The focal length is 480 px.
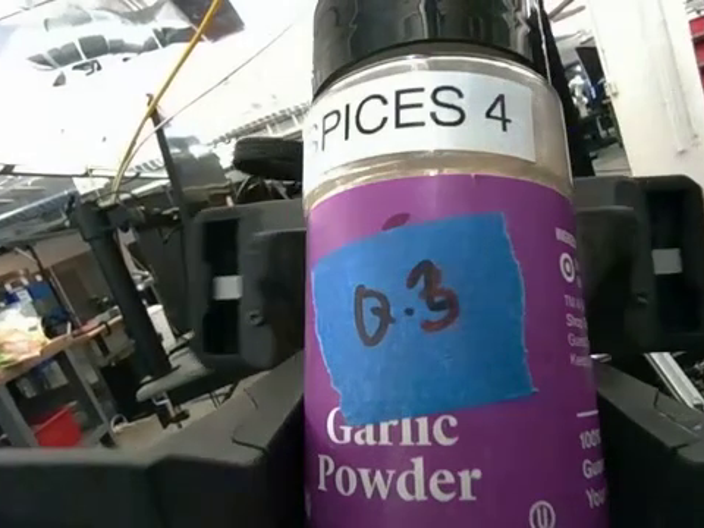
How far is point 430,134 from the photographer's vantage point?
0.070 metres

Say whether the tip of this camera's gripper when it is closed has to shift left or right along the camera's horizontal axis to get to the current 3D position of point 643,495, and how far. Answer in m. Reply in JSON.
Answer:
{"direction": "right", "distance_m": 0.022}

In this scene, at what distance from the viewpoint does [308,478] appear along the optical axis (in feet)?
0.235

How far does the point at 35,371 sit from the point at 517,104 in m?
3.906

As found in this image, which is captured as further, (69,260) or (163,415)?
(69,260)

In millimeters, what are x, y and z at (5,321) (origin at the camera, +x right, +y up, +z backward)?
(-2010, -338, -2917)

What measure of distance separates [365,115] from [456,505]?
5.7 centimetres

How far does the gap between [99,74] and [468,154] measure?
4371 mm

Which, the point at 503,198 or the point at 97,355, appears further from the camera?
the point at 97,355

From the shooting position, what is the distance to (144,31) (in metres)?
3.730

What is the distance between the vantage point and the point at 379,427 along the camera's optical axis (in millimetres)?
64

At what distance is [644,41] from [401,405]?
4.176m

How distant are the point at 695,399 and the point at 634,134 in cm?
362.1

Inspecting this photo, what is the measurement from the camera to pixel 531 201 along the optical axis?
69mm

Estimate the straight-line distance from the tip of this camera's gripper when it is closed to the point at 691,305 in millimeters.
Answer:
104

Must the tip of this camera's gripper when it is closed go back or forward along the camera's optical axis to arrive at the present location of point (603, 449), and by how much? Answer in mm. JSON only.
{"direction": "back", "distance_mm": 36}

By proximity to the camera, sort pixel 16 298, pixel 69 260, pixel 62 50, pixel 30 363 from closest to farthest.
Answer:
pixel 30 363 → pixel 16 298 → pixel 62 50 → pixel 69 260

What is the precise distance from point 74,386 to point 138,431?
20.58 inches

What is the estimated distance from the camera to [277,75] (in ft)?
13.341

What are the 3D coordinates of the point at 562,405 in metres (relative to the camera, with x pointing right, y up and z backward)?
(0.029, -0.020, -0.063)

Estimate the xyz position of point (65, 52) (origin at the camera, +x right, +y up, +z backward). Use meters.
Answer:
(-2.061, 1.532, -3.601)

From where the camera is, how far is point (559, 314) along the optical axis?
0.067 meters

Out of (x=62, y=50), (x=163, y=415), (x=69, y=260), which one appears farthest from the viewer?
(x=69, y=260)

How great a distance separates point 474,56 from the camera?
0.242 ft

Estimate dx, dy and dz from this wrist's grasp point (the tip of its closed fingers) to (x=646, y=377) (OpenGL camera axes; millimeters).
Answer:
(355, -125, -462)

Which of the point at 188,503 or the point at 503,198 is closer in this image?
the point at 188,503

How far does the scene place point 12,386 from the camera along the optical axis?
119.55 inches
